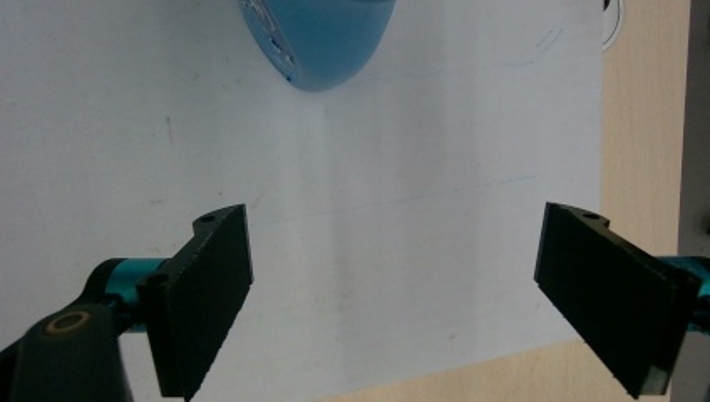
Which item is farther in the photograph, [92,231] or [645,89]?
[645,89]

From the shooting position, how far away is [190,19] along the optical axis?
18.8cm

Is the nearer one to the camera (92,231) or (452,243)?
(92,231)

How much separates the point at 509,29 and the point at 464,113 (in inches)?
2.23

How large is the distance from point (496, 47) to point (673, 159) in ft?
0.60

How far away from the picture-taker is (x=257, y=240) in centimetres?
21.4

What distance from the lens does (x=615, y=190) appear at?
0.28 metres

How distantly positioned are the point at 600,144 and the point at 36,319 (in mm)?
360

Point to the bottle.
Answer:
(324, 37)

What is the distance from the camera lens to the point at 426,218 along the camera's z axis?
231mm

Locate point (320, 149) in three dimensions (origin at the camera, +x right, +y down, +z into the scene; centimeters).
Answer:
(-2.0, -2.9, 21.2)

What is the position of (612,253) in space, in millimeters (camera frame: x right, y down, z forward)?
(54, 11, 75)

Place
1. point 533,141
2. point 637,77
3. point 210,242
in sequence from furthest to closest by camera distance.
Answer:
point 637,77 → point 533,141 → point 210,242

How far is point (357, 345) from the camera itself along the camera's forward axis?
0.24 metres

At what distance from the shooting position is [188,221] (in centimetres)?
20.5

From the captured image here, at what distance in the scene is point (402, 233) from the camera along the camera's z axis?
230mm

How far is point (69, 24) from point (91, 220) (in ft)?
0.33

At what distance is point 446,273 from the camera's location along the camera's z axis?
0.24 meters
